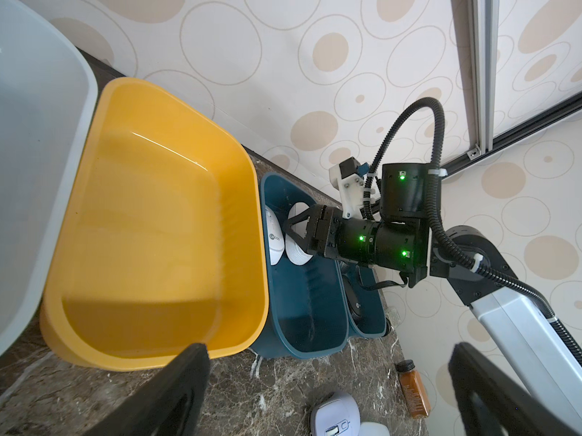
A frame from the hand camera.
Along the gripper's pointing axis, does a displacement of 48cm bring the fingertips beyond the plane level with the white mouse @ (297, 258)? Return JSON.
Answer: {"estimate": true}
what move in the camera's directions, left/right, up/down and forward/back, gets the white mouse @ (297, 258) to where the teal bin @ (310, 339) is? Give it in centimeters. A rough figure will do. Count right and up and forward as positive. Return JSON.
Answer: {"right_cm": 2, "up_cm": -11, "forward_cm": -2}
